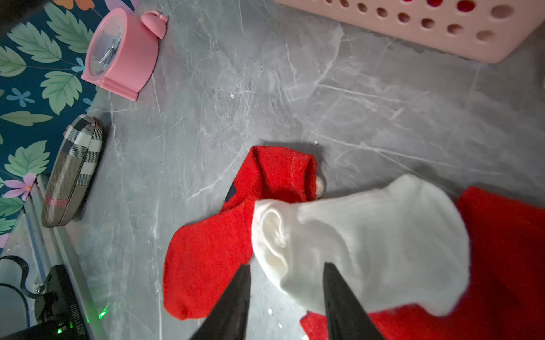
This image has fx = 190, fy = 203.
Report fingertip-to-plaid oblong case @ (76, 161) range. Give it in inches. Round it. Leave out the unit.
14
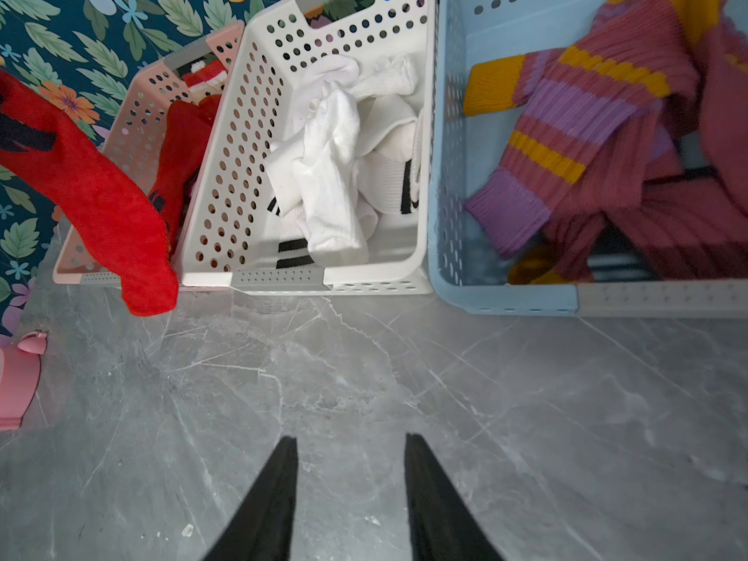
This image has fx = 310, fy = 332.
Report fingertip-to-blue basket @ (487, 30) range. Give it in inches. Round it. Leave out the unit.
15
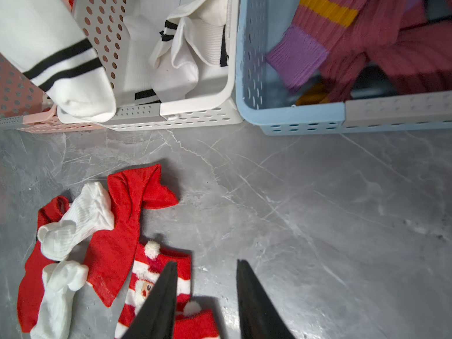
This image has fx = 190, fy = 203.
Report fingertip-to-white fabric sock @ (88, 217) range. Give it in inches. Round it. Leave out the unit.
9
